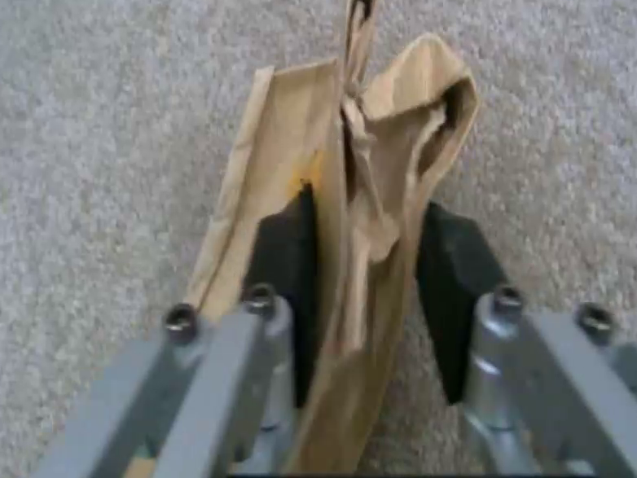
**Question:** whats closer to the camera the surface at column 25, row 185 or the surface at column 516, row 266
**Answer:** the surface at column 516, row 266

**Question:** whats closer to the camera the surface at column 451, row 236 or the surface at column 70, row 272
**Answer:** the surface at column 451, row 236

**Question:** Need depth of the surface at column 512, row 33 from the camera. Answer in centimetres. Roughly is fine.
**Answer:** about 18 cm

**Question:** Calculate the distance from the surface at column 25, row 185 to the surface at column 546, row 138. Answer in centimetres. Roughly is fine.
**Answer:** about 23 cm

**Question:** Kindly provide the distance between the surface at column 451, row 236 and the surface at column 512, row 33. Answer in centimetres. Roughly is fine.
**Answer:** about 12 cm

**Question:** How far is it from the surface at column 516, row 266 over to the surface at column 521, row 74? Answer in centimetres. Roughly is fine.
**Answer:** about 7 cm

